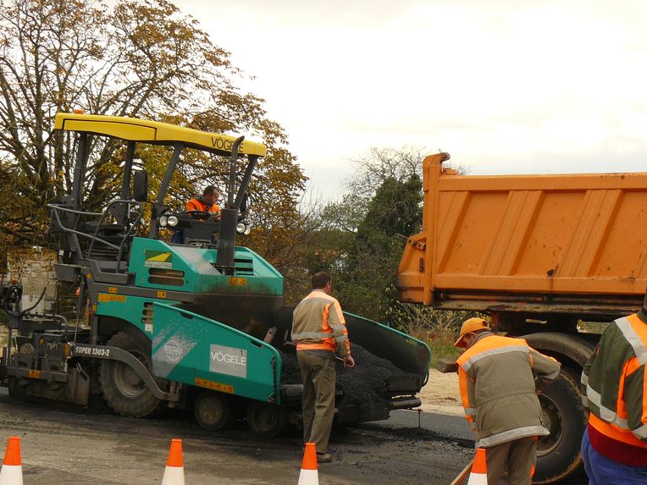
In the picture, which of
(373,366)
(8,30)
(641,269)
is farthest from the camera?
(8,30)

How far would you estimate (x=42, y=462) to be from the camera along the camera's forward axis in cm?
793

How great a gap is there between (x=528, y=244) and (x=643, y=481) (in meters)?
4.40

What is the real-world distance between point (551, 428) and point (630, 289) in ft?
4.28

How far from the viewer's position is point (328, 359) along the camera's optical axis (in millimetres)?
8803

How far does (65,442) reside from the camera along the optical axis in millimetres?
8998

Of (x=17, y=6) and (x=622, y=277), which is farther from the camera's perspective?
(x=17, y=6)

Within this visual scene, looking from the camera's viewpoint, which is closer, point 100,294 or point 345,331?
point 345,331

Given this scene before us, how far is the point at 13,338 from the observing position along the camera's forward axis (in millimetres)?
11480

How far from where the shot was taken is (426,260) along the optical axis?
885 cm

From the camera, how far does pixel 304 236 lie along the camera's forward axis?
2490 cm

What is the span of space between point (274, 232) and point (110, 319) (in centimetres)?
1274

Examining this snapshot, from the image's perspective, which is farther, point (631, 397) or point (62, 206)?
point (62, 206)

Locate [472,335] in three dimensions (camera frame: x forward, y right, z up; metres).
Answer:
(6.19, 0.90, -0.56)

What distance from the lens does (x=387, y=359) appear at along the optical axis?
1053 cm

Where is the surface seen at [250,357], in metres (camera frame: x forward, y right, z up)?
(9.17, -0.65, -1.02)

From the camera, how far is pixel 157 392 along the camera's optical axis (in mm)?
10080

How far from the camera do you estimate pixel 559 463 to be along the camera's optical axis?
8.04m

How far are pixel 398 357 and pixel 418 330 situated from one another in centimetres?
1055

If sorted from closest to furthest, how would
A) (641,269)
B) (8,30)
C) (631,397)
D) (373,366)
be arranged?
(631,397)
(641,269)
(373,366)
(8,30)

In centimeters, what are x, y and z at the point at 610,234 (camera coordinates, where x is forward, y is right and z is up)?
(797, 224, 7)

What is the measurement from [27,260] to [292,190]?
20.9 ft

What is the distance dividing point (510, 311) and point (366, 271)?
70.8 feet
